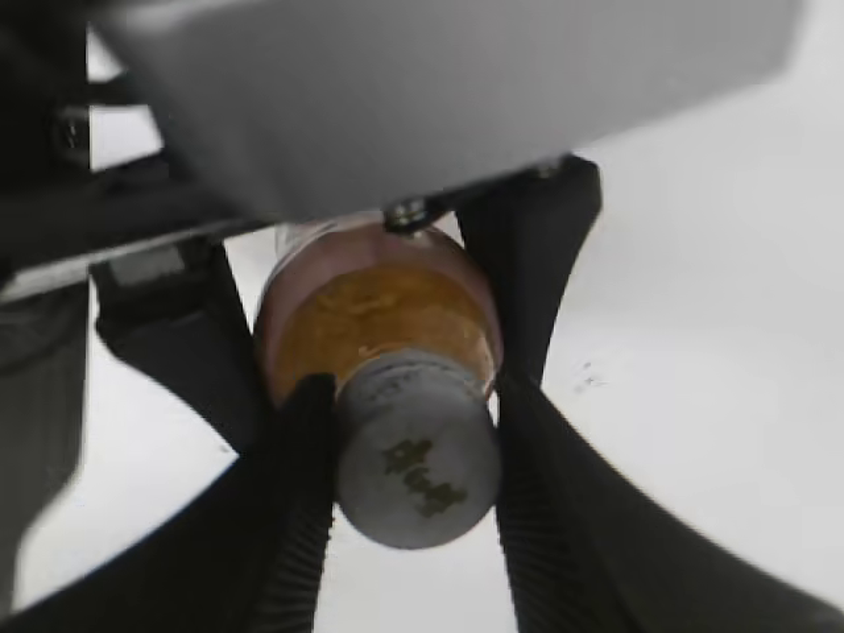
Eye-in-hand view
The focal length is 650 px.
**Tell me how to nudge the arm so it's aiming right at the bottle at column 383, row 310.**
0.7 cm to the left, 1.5 cm up.

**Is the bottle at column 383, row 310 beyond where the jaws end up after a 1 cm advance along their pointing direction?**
Yes.

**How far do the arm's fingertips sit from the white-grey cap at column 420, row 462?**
1.9 cm.

